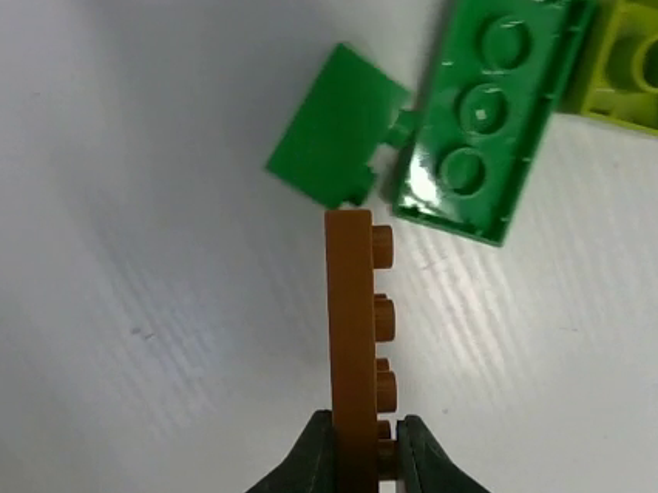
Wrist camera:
Pulling the yellow-green brick near 657,53 toward the side edge of the photo it's closest to: right or left?
=> Right
If some code reports x(the flat green tile near 334,146) < x(the yellow-green brick near 657,53) for this photo, which way across the image, left or right, does its x-axis run?
=> Right
To slide the long green brick near 491,99 away from the flat green tile near 334,146, which way do I push it, right or left, from the camera's view?
=> Right
